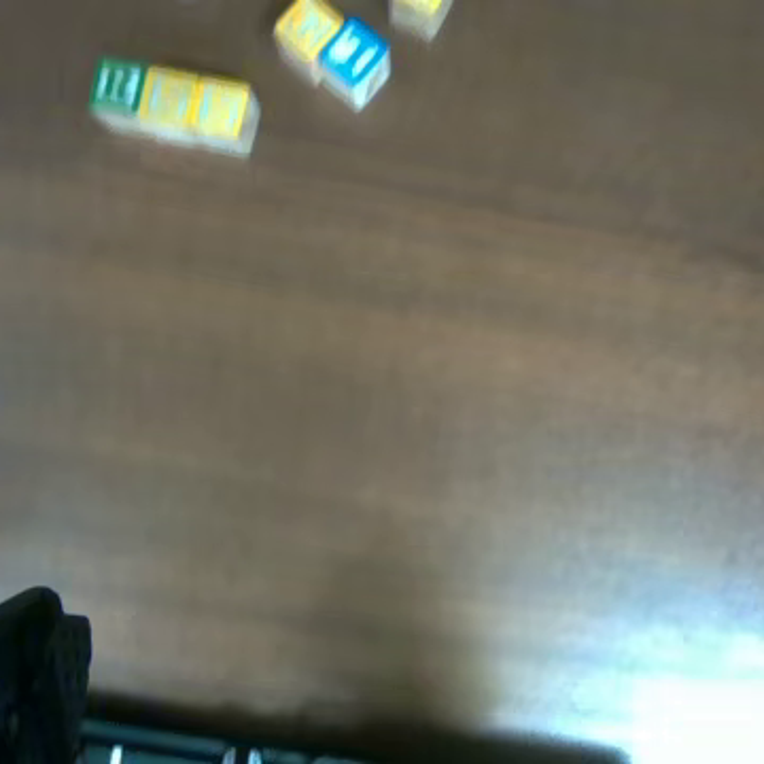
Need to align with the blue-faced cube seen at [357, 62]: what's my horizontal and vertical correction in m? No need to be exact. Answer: left by 0.03, up by 0.07
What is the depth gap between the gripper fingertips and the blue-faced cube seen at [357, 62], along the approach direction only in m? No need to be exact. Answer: 0.37
